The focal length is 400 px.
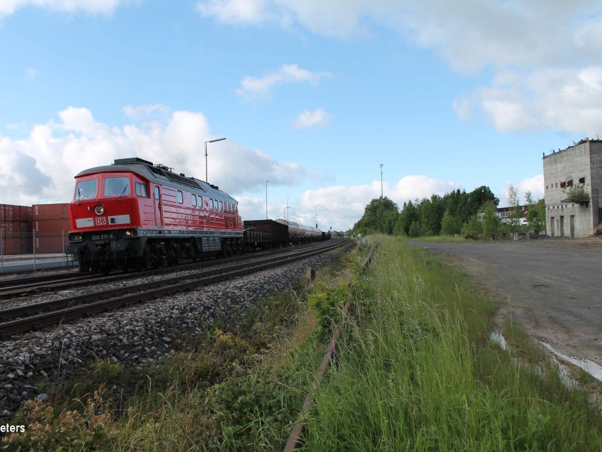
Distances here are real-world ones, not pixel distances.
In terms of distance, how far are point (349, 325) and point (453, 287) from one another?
610 cm

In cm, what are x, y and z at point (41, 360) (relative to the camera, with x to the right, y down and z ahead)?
(-316, 164, 480)

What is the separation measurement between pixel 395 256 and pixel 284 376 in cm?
1152

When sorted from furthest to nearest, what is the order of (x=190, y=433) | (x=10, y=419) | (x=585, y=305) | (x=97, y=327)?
1. (x=585, y=305)
2. (x=97, y=327)
3. (x=10, y=419)
4. (x=190, y=433)

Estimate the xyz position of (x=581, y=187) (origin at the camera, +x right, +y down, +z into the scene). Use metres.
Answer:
(28.90, -3.92, 42.32)

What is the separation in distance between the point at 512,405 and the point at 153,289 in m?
8.67

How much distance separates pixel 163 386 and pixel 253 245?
27328 millimetres

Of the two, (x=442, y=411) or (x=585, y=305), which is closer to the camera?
(x=442, y=411)

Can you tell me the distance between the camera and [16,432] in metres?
3.26

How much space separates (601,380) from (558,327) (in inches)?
91.2

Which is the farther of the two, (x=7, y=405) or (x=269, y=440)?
(x=7, y=405)

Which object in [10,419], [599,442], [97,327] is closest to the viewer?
[599,442]

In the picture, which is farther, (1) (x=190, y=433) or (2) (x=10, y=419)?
(2) (x=10, y=419)

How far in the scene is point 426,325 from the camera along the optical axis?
14.2 ft

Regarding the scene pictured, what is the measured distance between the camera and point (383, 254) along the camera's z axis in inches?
659

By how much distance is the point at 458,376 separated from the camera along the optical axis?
2.86 meters

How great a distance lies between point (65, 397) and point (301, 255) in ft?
64.9

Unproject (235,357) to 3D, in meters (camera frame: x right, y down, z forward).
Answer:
(-0.98, 1.96, 5.95)

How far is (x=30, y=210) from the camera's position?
39.2 metres

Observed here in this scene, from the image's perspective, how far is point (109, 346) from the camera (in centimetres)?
563

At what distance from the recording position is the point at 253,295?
10414mm

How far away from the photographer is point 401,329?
457 centimetres

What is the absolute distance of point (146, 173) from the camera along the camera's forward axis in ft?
46.9
